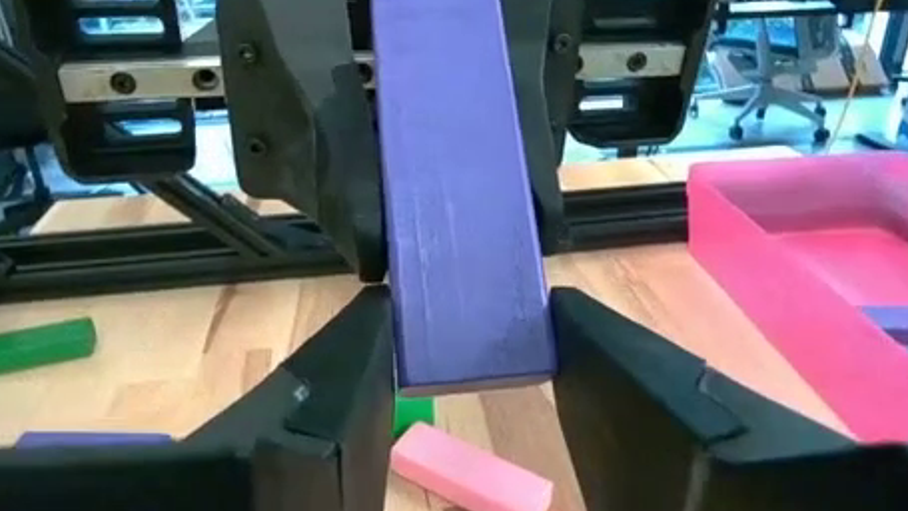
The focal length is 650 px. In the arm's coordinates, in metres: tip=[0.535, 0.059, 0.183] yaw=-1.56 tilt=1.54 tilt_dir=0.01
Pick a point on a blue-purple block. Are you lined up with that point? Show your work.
Blue-purple block: at (465, 264)
Where the gripper would land if lowered straight down: (493, 312)
Offset right in the image ≈ -0.004 m
Offset up in the image ≈ -0.002 m
Image right, in the arm's axes = (cos(yaw), sin(yaw)) = (cos(-1.56), sin(-1.56)) = (0.011, -1.000)
Image up, in the arm's axes = (-sin(yaw), cos(yaw)) = (1.000, 0.011)
Move = offset right * image right + offset up * image up = -0.004 * (0.011, -1.000) + (-0.002) * (1.000, 0.011) = (-0.002, 0.004) m
Goal = tip + move = (0.535, 0.059) + (-0.002, 0.004) = (0.533, 0.063) m
Length of the move = sqrt((-0.002)^2 + 0.004^2) = 0.004 m
Lined up (within 0.02 m)? 0.004 < 0.02, so yes
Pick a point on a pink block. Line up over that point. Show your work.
Pink block: at (465, 474)
Where the gripper would land if lowered straight down: (493, 312)
Offset right in the image ≈ 0.001 m
Offset up in the image ≈ 0.134 m (measured parallel to the ground, though from here the point appears below the landing spot)
Image right, in the arm's axes = (cos(yaw), sin(yaw)) = (cos(-1.56), sin(-1.56)) = (0.011, -1.000)
Image up, in the arm's axes = (-sin(yaw), cos(yaw)) = (1.000, 0.011)
Move = offset right * image right + offset up * image up = 0.001 * (0.011, -1.000) + 0.134 * (1.000, 0.011) = (0.134, 0.000) m
Goal = tip + move = (0.535, 0.059) + (0.134, 0.000) = (0.669, 0.059) m
Length of the move = sqrt(0.134^2 + 0.000^2) = 0.134 m
Lined up to begin with (within 0.02 m)? 0.134 >= 0.02, so no
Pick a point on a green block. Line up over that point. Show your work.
Green block: at (8, 352)
Where the gripper would land if lowered straight down: (493, 312)
Offset right in the image ≈ -0.269 m
Offset up in the image ≈ 0.234 m (measured parallel to the ground, though from here the point appears below the landing spot)
Image right, in the arm's axes = (cos(yaw), sin(yaw)) = (cos(-1.56), sin(-1.56)) = (0.011, -1.000)
Image up, in the arm's axes = (-sin(yaw), cos(yaw)) = (1.000, 0.011)
Move = offset right * image right + offset up * image up = -0.269 * (0.011, -1.000) + 0.234 * (1.000, 0.011) = (0.231, 0.272) m
Goal = tip + move = (0.535, 0.059) + (0.231, 0.272) = (0.766, 0.331) m
Length of the move = sqrt(0.231^2 + 0.272^2) = 0.357 m
Lined up to begin with (within 0.02 m)? 0.357 >= 0.02, so no
